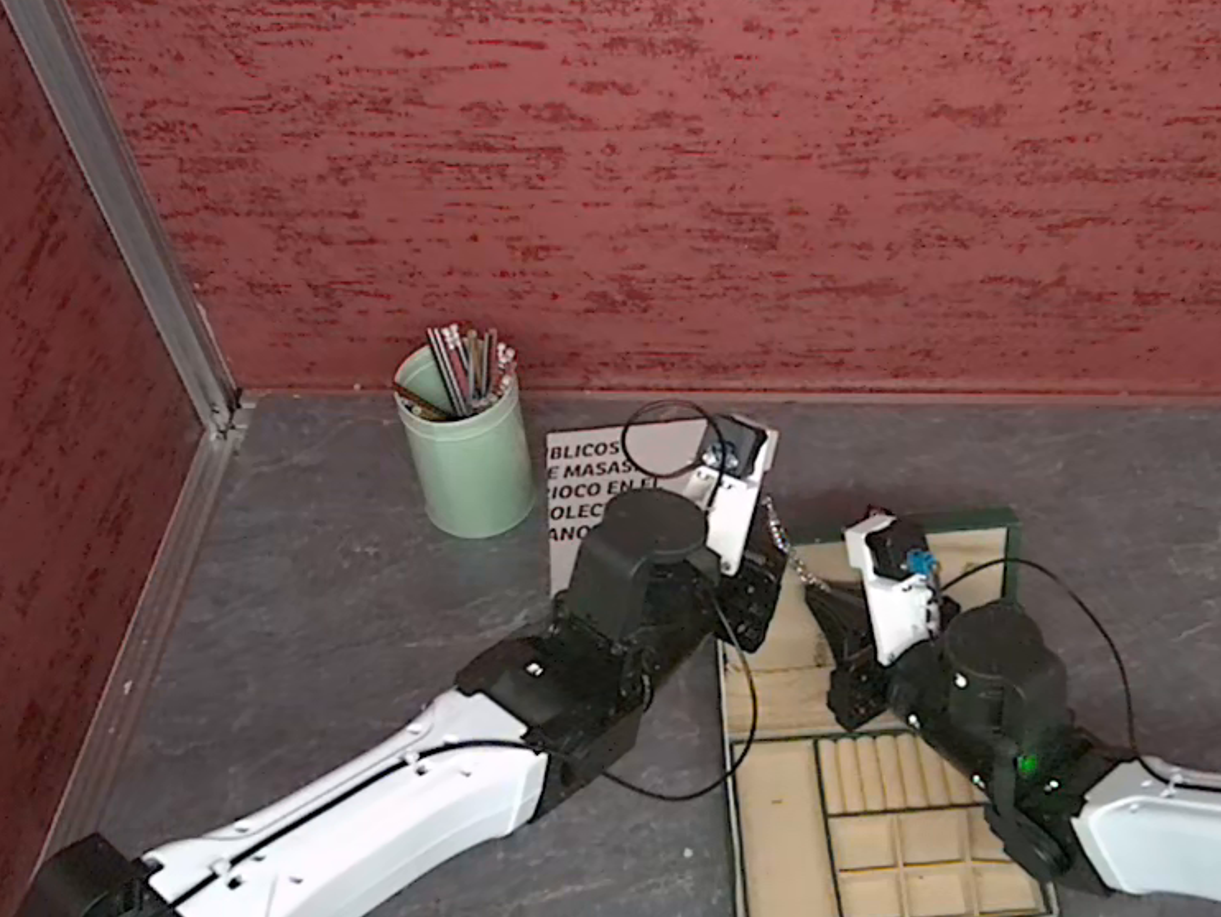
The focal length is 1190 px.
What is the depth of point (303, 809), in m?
0.503
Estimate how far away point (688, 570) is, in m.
0.615
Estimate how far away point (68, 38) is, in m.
0.949
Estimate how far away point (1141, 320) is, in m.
1.198
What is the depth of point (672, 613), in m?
0.634
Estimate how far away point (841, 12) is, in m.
0.939
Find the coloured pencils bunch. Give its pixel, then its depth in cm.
(469, 369), 106.3 cm
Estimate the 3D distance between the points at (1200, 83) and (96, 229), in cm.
95.8
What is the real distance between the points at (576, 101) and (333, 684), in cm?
53.8
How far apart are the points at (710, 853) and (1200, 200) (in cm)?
72.3
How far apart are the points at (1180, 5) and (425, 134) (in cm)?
63.2
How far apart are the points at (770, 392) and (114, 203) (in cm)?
64.3
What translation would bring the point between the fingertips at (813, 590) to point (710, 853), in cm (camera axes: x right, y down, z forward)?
-7.7, 20.8, 4.8
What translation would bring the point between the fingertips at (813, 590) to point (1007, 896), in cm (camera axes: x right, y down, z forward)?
13.7, 21.7, -2.5
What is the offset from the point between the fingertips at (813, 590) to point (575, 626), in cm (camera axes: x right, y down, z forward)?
-14.2, 0.3, -24.8
